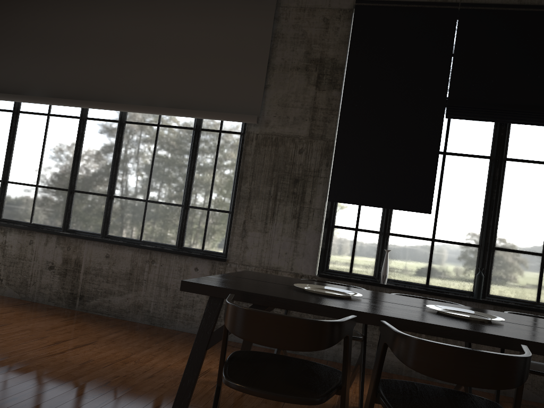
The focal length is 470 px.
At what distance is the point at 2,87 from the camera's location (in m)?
6.78

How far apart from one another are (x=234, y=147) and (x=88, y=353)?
3.03 meters

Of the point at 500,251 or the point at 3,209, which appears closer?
the point at 500,251

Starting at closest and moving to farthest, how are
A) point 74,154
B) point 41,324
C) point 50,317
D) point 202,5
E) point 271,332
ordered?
point 271,332 < point 41,324 < point 50,317 < point 202,5 < point 74,154

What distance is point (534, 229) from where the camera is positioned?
5314 millimetres

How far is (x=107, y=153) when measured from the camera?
21.4ft

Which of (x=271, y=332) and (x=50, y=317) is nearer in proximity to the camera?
(x=271, y=332)

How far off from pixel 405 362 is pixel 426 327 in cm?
51

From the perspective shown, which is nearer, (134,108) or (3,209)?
(134,108)

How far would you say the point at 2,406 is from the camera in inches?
123

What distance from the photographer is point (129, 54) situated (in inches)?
252

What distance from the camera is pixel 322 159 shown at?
578cm

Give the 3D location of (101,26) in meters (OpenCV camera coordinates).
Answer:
(-2.36, -2.66, 6.50)

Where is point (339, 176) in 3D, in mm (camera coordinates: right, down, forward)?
(825, -518, 5734)

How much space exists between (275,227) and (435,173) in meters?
1.99

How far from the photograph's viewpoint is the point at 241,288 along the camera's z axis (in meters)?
3.08

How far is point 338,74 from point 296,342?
168 inches

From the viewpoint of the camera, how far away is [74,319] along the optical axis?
5.82 m

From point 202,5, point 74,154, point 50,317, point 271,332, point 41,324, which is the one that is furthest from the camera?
point 74,154

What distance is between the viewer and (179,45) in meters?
6.24

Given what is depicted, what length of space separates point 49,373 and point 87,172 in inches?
134

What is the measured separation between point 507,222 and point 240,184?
3175 millimetres

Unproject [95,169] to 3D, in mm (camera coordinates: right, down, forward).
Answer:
(-2454, -687, 6541)
